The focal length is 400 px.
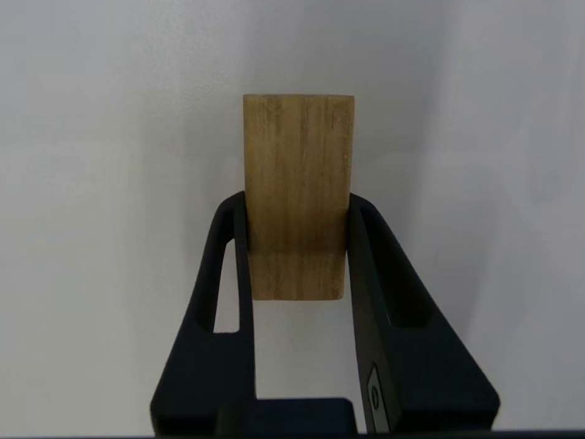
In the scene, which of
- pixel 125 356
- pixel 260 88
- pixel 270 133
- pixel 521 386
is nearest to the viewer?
pixel 270 133

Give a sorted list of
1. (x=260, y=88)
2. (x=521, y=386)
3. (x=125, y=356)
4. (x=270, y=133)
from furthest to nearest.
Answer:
(x=521, y=386) > (x=125, y=356) > (x=260, y=88) > (x=270, y=133)

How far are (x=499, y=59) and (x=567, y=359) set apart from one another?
12.3 centimetres

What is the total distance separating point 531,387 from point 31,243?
0.20 m

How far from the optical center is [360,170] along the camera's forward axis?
0.13m

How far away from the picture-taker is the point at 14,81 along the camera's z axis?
0.373 ft

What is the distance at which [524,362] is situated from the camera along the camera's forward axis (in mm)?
165

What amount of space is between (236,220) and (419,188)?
66 mm

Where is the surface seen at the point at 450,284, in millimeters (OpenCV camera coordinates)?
(57, 24, 149)

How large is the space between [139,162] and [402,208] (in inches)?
3.45

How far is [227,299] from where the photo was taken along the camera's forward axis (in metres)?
0.14

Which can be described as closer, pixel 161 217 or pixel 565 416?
pixel 161 217

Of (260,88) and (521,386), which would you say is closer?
(260,88)

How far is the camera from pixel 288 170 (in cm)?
10.4

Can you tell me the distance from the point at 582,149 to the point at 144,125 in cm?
14.2

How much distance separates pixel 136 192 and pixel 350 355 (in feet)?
0.33

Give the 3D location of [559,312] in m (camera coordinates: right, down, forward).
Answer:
(0.103, 0.036, 0.158)

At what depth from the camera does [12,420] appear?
0.506 feet

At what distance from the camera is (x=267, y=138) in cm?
10.1

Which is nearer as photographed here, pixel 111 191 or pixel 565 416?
pixel 111 191

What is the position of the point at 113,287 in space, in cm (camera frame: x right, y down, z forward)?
(-6.4, 2.4, 13.8)

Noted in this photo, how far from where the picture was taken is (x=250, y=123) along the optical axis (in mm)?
99

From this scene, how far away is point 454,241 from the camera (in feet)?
0.47
